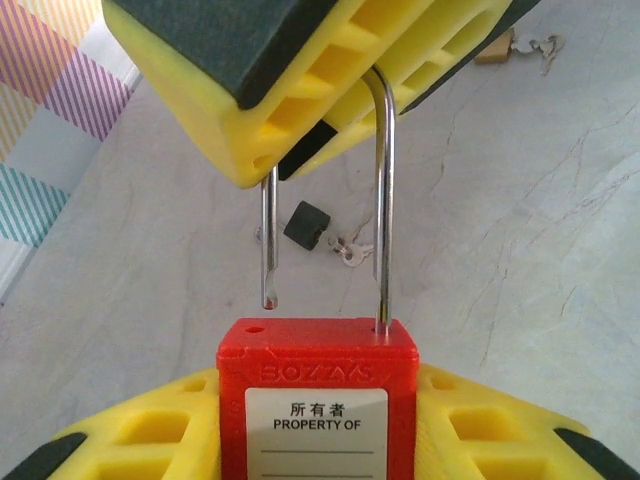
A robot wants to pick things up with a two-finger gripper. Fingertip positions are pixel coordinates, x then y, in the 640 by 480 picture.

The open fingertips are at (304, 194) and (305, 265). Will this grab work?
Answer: Yes

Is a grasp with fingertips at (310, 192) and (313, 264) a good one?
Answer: Yes

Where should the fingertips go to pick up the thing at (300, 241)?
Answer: [[288, 215], [331, 240]]

